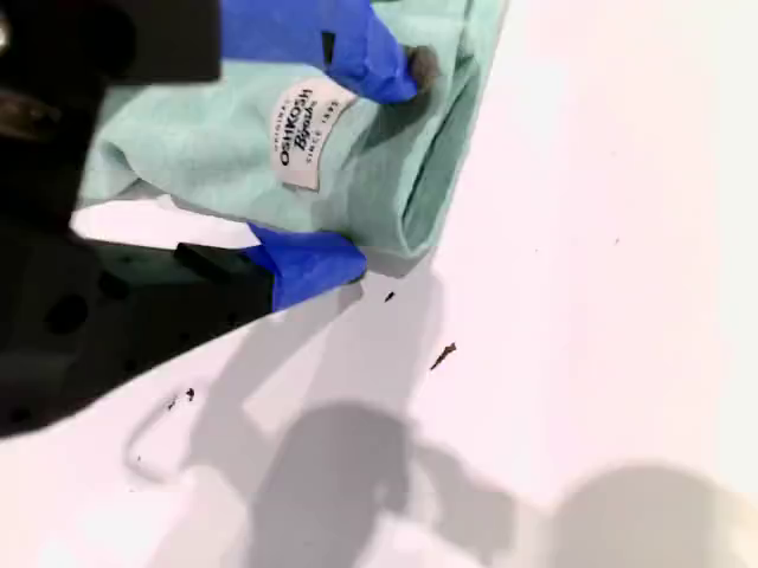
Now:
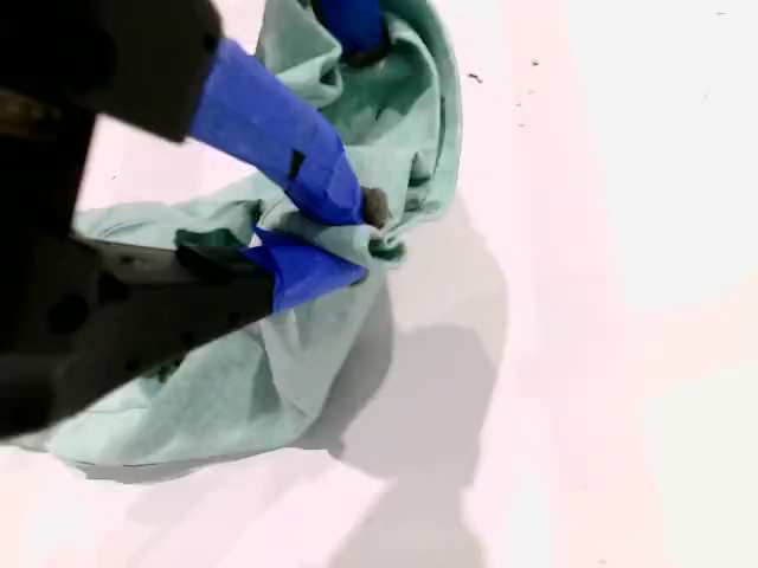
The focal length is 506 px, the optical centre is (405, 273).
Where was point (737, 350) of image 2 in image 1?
out of view
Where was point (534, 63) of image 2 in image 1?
out of view
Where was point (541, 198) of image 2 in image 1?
out of view
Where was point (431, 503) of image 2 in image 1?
[411, 288]
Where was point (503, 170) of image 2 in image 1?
out of view
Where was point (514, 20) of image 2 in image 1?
out of view
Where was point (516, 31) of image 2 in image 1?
out of view
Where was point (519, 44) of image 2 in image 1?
out of view
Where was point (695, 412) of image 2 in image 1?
out of view
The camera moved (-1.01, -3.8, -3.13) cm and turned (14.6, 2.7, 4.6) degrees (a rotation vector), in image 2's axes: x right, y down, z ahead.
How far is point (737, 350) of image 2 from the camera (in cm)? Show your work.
Match in image 1: out of view, so can't triangulate
Depth ≈ 13.3 cm
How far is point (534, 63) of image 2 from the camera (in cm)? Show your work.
Match in image 1: out of view, so can't triangulate
Depth ≈ 20.0 cm
